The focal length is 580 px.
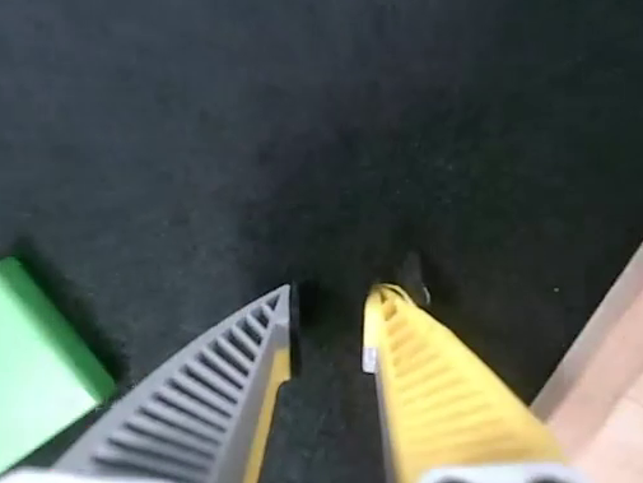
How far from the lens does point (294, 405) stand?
0.119m

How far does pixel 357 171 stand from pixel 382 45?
2.3cm

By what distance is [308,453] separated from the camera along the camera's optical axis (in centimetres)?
12.1

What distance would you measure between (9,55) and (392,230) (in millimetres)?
78

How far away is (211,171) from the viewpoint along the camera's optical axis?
0.109 metres

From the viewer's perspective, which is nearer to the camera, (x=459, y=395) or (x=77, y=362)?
(x=459, y=395)

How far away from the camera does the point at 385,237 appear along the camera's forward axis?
0.110m

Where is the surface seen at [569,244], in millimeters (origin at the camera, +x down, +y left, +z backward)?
(0, -46, -108)

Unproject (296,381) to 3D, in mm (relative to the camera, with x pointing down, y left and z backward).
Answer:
(28, 5, -118)

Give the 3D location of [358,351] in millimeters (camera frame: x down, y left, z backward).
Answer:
(22, -7, -116)

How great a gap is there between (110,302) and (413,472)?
0.222 ft

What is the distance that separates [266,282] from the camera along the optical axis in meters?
0.113

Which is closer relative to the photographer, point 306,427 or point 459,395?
point 459,395

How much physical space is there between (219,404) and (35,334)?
1.70 inches

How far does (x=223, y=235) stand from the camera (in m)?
0.111

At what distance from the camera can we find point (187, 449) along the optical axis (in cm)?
8.5

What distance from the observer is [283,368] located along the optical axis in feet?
0.373

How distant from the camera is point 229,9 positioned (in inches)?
4.03

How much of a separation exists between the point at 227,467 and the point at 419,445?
0.028m

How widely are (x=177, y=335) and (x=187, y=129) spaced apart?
0.134ft
